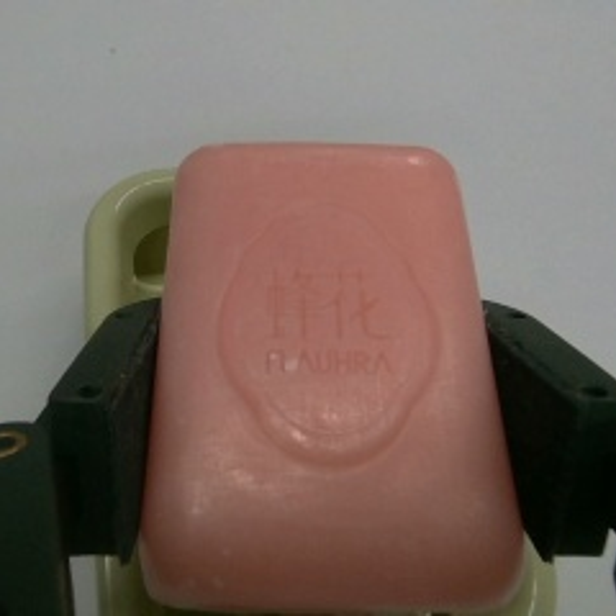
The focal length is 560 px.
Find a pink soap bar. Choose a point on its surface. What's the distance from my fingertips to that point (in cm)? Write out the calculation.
Where the fingertips would meet: pixel (301, 345), depth ~ 11.4 cm
Pink soap bar: pixel (332, 491), depth ~ 6.6 cm
Ahead = object depth - fingertip depth = 6.6 - 11.4 = -4.8 cm
Right of the fingertips ~ 0.0 cm
Down from the fingertips ~ 1.4 cm
Straight-line distance = sqrt(ahead**2 + right**2 + down**2) = sqrt((-4.8)**2 + 0.0**2 + 1.4**2) = 5.0 cm
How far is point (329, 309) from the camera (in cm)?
7.5
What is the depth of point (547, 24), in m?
0.229
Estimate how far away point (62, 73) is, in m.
0.203
